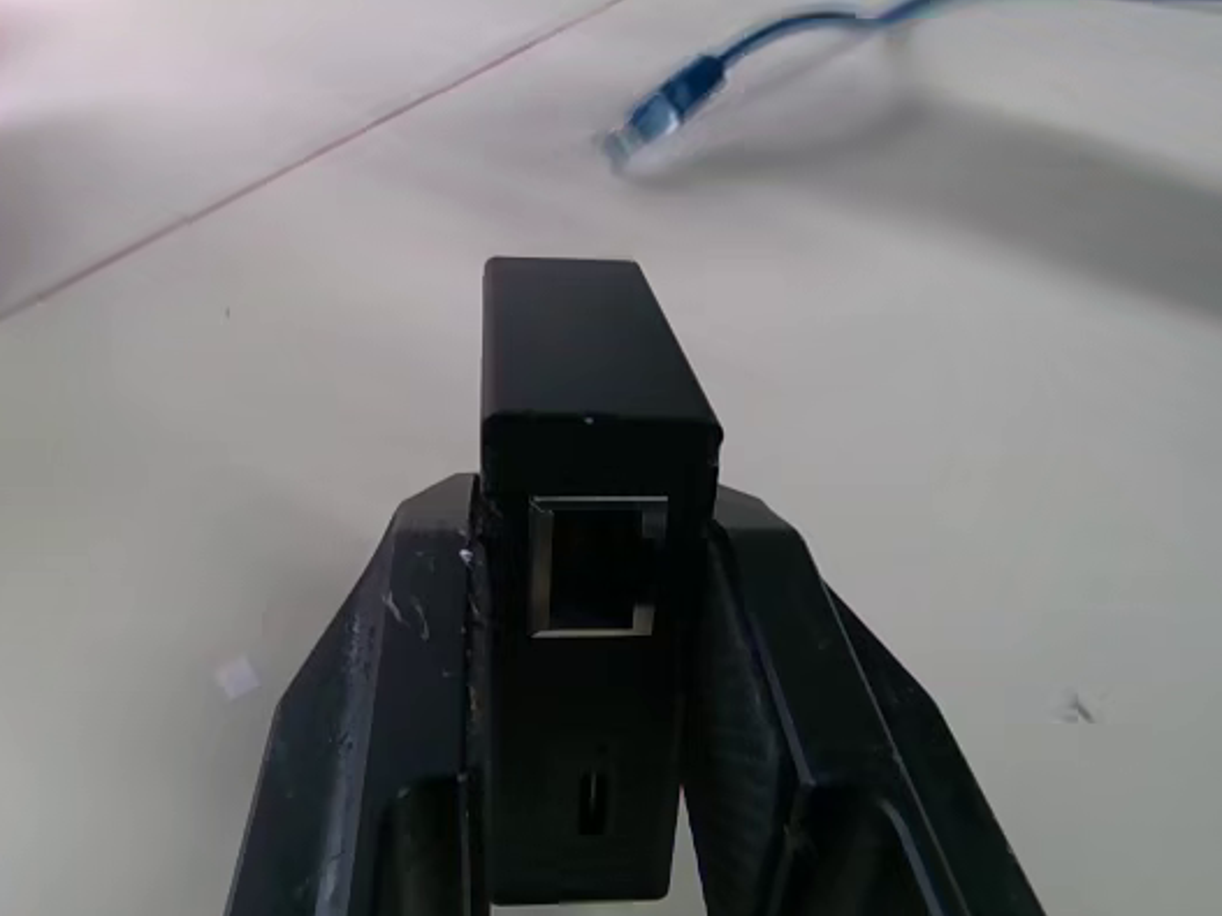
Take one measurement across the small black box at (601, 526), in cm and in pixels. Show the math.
Physical size ≈ 6.8 cm
Edge pixels: (601, 263), (601, 898)
Size in the image = 898 − 263 = 635 px
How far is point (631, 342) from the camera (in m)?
0.090
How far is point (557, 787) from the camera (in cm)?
8.5
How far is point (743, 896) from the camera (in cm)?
6.8
